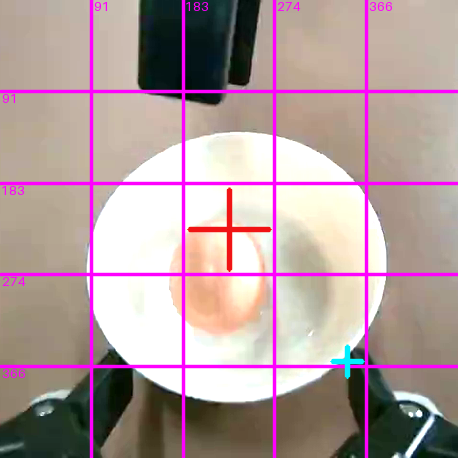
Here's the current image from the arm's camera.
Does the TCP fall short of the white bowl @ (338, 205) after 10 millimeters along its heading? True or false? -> True.
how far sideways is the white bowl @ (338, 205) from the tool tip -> The TCP must translate sideways to align with the white bowl @ (338, 205), by 43 millimeters to the right.
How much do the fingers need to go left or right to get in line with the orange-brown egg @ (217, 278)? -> Measured left/right from the fingertips, the orange-brown egg @ (217, 278) sits 10 millimeters to the left.
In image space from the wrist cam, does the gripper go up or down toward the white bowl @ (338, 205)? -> Pointing the TCP at the white bowl @ (338, 205) means moving it in the image up.
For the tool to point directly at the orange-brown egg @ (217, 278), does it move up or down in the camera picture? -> From the wrist cam's viewpoint, getting the tool on the orange-brown egg @ (217, 278) means going up.
